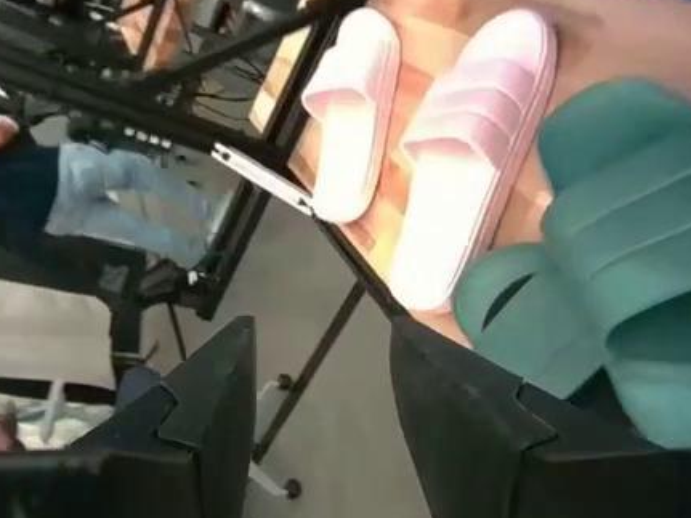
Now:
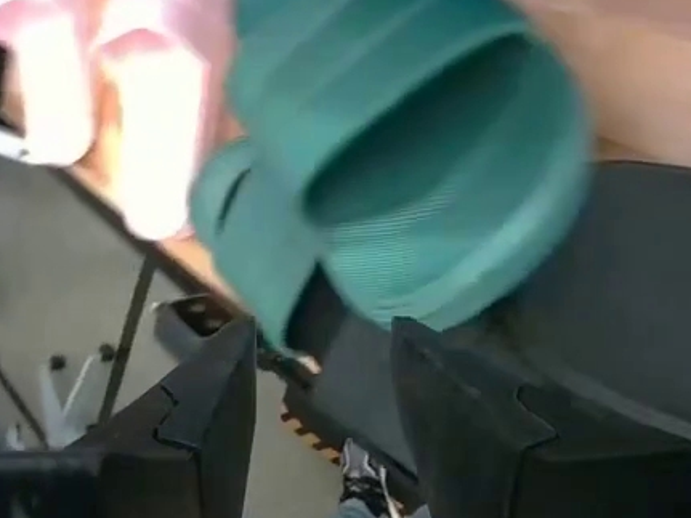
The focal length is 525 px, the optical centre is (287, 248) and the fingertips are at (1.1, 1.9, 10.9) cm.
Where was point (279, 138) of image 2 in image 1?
[600, 275]
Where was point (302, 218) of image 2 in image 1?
[599, 342]
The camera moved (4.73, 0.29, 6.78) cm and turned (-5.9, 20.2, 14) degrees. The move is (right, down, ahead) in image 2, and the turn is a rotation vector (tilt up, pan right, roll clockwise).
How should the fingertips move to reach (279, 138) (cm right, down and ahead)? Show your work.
Same point in image 1: (600, 275)
Lens distortion: small
Corrected for the turn = (600, 275) rotated by (5.9, -20.2, -14) degrees = (379, 174)
Shift in x = 379 - 279 = 100 px
Pixels from centre = 379 - 287 = 92 px
Depth = (focal length × move right - pixels from centre × move ahead) / shift = (525 × 4.73 - 92 × 6.78) / 100 = (2483.25 - 623.76) / 100 = 1859.49 / 100 = 18.6 cm
Right of the camera = (x - centre x) × depth / focal length = (279 - 287) × 18.6 / 525 = -0.3 cm
Down from the camera = (y - centre y) × depth / focal length = (138 - 248) × 18.6 / 525 = -3.9 cm
Offset = (right, down, depth) - fingertips = (-0.3, -3.9, 18.6) - (1.1, 1.9, 10.9) = (-1.4, -5.8, 7.7) cm
Between the fingers? no
